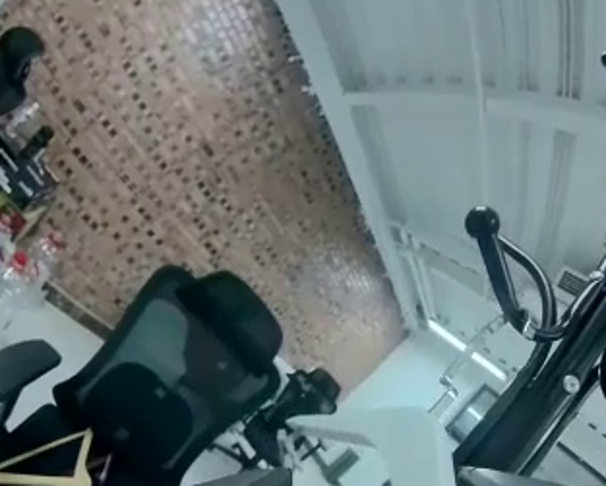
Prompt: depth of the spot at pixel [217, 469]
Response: Around 8.0 feet

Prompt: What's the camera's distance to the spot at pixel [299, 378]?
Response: Around 10.7 feet

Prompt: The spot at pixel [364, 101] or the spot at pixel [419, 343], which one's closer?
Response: The spot at pixel [364, 101]

